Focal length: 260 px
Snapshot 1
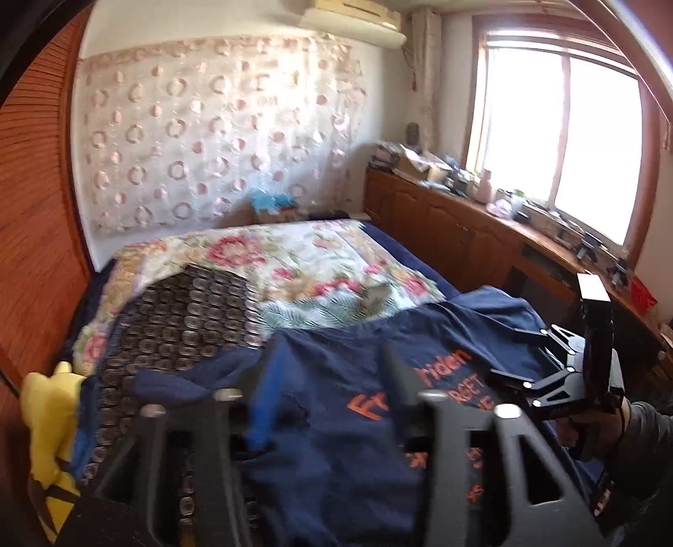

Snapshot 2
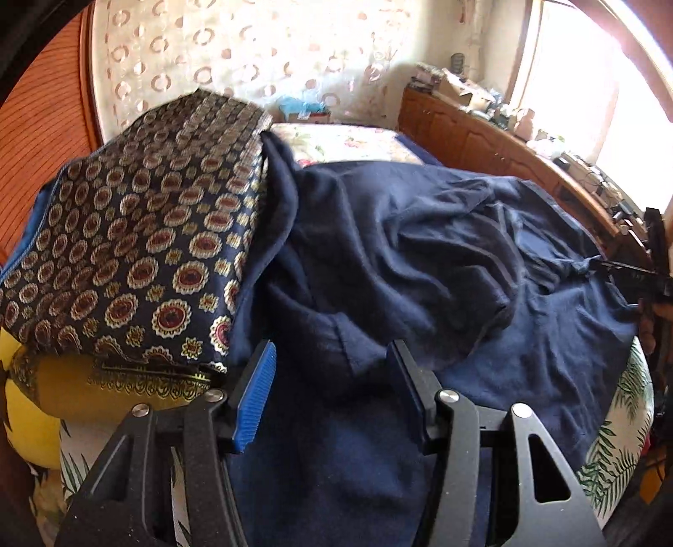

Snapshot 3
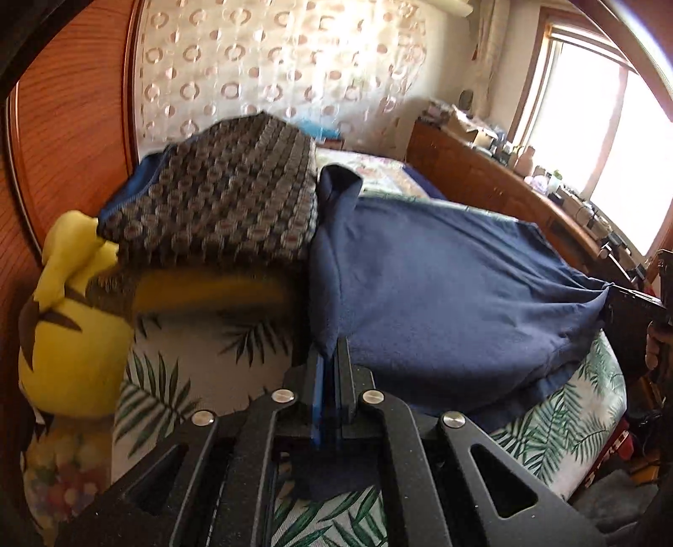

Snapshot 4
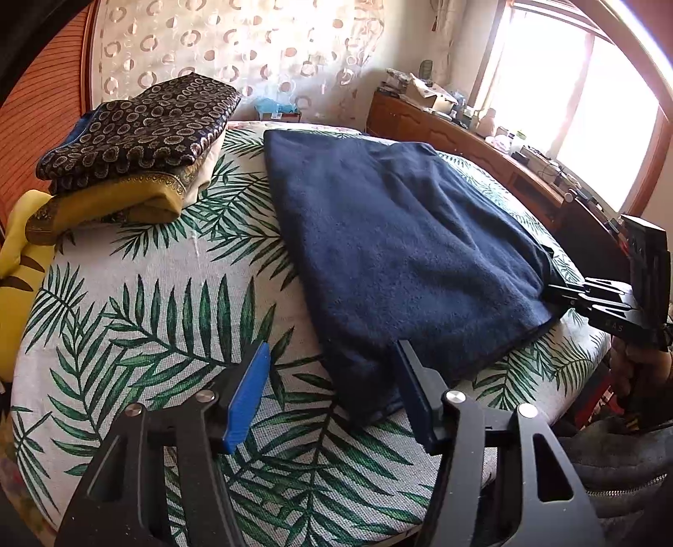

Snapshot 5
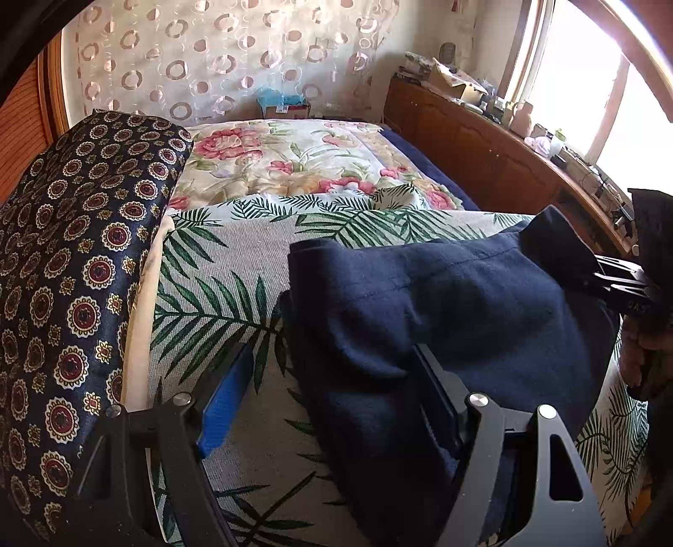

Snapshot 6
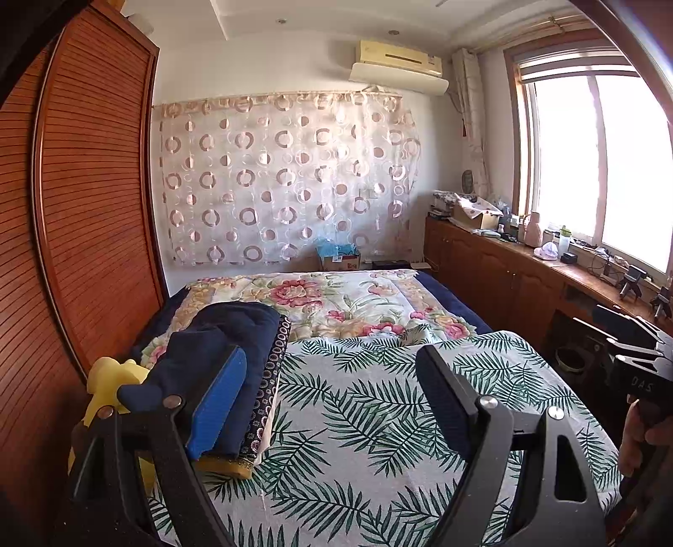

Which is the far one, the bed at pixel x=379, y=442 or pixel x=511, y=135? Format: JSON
{"value": "pixel x=511, y=135"}
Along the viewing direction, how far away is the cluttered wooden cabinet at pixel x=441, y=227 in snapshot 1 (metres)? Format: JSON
{"value_m": 1.46}
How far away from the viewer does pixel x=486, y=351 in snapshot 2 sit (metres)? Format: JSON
{"value_m": 0.14}
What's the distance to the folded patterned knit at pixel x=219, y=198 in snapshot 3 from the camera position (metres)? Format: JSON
{"value_m": 0.18}
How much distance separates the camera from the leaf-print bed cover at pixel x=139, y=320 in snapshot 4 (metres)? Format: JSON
{"value_m": 0.10}
